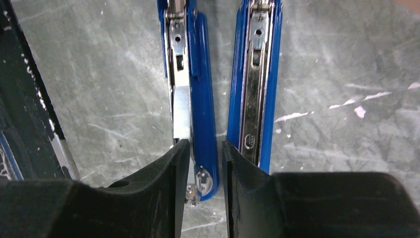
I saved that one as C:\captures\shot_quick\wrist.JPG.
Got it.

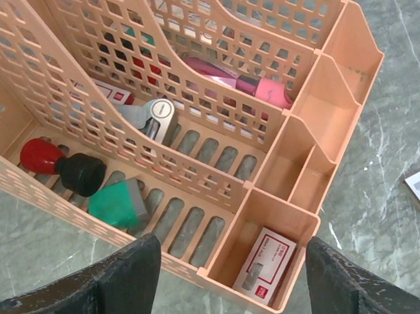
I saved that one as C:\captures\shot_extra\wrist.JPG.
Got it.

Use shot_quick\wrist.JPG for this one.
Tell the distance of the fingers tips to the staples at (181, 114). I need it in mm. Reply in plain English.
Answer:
approx 27 mm
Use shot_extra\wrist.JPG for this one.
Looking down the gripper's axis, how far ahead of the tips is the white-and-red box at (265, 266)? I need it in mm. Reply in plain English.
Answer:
The white-and-red box at (265, 266): 87 mm.
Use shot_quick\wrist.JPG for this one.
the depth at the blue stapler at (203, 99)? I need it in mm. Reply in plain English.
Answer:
The camera is 166 mm from the blue stapler at (203, 99).
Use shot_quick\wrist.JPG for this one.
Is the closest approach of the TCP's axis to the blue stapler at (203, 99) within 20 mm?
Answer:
Yes.
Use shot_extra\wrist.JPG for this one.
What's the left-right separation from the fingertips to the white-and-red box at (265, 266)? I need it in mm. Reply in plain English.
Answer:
Looks like 23 mm right.
